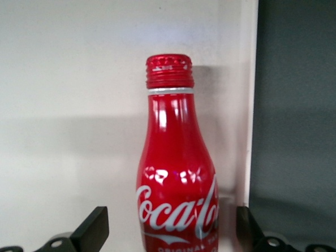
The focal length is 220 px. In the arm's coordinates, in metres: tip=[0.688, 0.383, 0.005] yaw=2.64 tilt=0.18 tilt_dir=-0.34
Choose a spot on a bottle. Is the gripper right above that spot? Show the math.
Bottle: at (176, 186)
Spot straight below the gripper: (169, 210)
Error right in the image ≈ 0.011 m
Error up in the image ≈ 0.030 m
Image right, in the arm's axes = (cos(yaw), sin(yaw)) = (cos(2.64), sin(2.64)) = (-0.877, 0.481)
Image up, in the arm's axes = (-sin(yaw), cos(yaw)) = (-0.481, -0.877)
Move = error right · image right + error up · image up = 0.011 · (-0.877, 0.481) + 0.030 · (-0.481, -0.877) = (-0.024, -0.021) m
Goal = tip + move = (0.688, 0.383) + (-0.024, -0.021) = (0.664, 0.362) m
Length of the move = √((-0.024)² + (-0.021)²) = 0.032 m
Lined up (within 0.02 m)? 0.032 ≥ 0.02, so no
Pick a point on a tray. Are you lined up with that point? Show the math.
Tray: at (68, 85)
Spot straight below the gripper: (169, 210)
Error right in the image ≈ -0.091 m
Error up in the image ≈ 0.093 m
Image right, in the arm's axes = (cos(yaw), sin(yaw)) = (cos(2.64), sin(2.64)) = (-0.877, 0.481)
Image up, in the arm's axes = (-sin(yaw), cos(yaw)) = (-0.481, -0.877)
Move = error right · image right + error up · image up = -0.091 · (-0.877, 0.481) + 0.093 · (-0.481, -0.877) = (0.035, -0.125) m
Goal = tip + move = (0.688, 0.383) + (0.035, -0.125) = (0.723, 0.258) m
Length of the move = √(0.035² + (-0.125)²) = 0.130 m
Lined up (within 0.02 m)? 0.130 ≥ 0.02, so no
